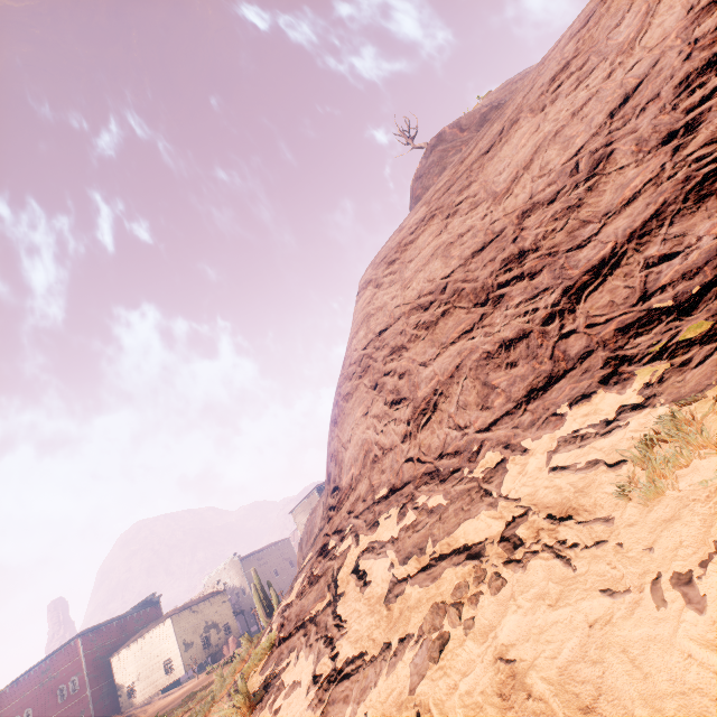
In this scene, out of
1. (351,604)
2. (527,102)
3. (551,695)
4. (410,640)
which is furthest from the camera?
(527,102)

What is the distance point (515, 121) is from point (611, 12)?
237 cm

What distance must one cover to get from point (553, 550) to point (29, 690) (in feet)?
238

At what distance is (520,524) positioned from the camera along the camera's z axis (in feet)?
8.75

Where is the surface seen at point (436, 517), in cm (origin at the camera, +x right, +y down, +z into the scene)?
(86, 176, 398)

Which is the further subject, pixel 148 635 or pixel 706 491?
pixel 148 635

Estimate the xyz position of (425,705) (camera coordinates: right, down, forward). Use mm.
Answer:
(379, 1972, 2039)

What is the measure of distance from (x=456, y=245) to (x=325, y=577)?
7.29 m

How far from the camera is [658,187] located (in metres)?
4.20

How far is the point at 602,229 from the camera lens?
470cm

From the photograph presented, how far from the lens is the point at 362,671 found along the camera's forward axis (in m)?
2.85

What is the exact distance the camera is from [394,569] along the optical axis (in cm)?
378

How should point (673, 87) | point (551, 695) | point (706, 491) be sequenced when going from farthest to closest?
point (673, 87)
point (706, 491)
point (551, 695)

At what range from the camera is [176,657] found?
41875 mm

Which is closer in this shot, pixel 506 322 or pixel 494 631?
pixel 494 631

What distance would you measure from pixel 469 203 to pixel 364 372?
504cm

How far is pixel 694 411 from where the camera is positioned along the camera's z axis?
207 centimetres

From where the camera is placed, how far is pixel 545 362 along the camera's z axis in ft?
13.8

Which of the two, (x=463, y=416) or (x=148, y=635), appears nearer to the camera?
(x=463, y=416)

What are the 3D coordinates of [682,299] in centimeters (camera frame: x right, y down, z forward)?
(268, -49, 296)

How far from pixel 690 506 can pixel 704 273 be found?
7.61ft

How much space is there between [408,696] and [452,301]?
20.3 feet

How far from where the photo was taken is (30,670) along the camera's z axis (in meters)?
45.4
